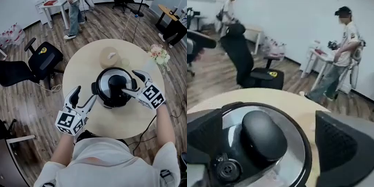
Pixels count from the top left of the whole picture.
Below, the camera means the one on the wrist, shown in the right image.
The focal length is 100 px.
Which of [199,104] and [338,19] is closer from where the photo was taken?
[199,104]

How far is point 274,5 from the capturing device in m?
2.509

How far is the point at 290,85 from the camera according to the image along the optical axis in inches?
86.64

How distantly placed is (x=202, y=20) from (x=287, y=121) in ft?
16.745

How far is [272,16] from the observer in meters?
2.750

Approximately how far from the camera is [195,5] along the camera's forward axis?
2.216 meters

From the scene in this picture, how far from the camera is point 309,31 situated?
2.502 meters

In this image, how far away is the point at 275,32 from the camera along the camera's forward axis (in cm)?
295.6

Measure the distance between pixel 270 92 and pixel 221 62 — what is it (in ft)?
6.507

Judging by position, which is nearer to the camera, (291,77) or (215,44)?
(215,44)

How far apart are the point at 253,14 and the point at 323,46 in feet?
9.098

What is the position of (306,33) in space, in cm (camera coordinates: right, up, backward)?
(76.6, 162.5, -255.3)

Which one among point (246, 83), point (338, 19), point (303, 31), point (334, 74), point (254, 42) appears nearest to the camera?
point (246, 83)

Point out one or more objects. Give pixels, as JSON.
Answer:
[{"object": "knob", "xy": [263, 137]}]

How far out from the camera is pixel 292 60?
3.145m

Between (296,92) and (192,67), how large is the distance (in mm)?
2132

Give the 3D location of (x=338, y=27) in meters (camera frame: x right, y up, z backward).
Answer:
(1.513, 1.530, -2.122)

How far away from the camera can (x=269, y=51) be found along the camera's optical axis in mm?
2933
